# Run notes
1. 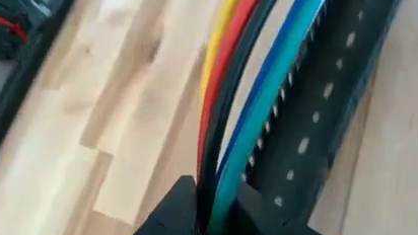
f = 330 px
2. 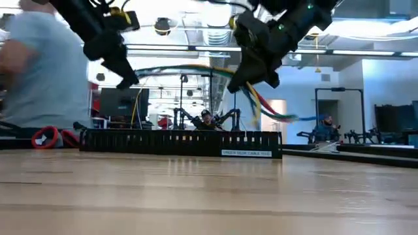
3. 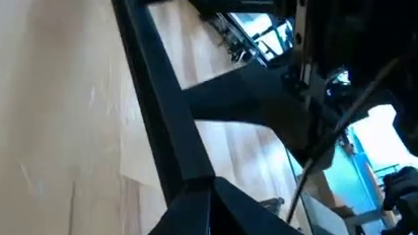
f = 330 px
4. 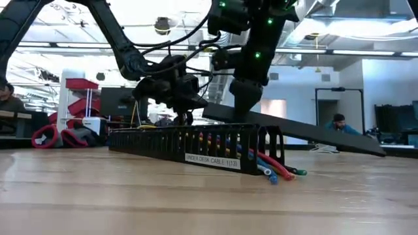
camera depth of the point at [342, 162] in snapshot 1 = 250 mm.
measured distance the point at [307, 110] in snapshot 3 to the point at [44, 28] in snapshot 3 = 197 mm.
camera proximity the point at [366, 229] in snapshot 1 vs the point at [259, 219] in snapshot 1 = The point at [259, 219] in snapshot 1.
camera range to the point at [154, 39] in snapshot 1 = 352 mm.
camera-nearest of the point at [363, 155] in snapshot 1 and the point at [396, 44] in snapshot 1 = The point at [363, 155] in snapshot 1.
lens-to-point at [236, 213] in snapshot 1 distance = 85 mm.
